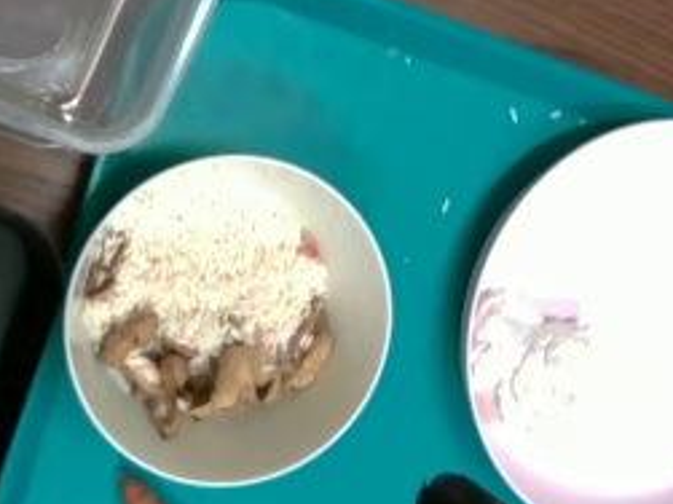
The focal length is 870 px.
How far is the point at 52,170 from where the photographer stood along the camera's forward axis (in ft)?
1.054

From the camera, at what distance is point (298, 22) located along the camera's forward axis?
0.349 metres

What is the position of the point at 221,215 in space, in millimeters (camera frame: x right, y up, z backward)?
(-45, 14, -336)

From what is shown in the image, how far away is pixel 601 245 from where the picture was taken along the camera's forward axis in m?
0.416

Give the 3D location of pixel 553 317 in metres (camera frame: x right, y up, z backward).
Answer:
(0.091, -0.028, -0.409)

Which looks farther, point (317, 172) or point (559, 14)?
point (559, 14)

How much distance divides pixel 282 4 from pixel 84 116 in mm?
91

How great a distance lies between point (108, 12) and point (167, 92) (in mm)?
103

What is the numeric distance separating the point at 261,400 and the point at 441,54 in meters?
0.159

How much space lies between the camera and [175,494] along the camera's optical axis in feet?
1.178

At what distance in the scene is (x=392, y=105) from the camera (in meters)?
0.371

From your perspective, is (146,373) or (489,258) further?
(489,258)

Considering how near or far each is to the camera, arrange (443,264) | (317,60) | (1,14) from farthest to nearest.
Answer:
1. (443,264)
2. (317,60)
3. (1,14)

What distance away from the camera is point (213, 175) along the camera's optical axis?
33.0 centimetres

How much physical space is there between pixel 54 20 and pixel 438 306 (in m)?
0.201

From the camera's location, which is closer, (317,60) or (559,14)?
(317,60)

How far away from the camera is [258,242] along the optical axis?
342 mm

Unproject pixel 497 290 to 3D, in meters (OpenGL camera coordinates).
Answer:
(0.065, -0.016, -0.390)

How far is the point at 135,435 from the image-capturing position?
1.028 ft

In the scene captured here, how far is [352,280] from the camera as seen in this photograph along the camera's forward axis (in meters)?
0.343

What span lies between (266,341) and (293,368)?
0.017 metres

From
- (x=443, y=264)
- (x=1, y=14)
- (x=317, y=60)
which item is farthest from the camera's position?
(x=443, y=264)

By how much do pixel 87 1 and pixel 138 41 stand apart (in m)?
0.028
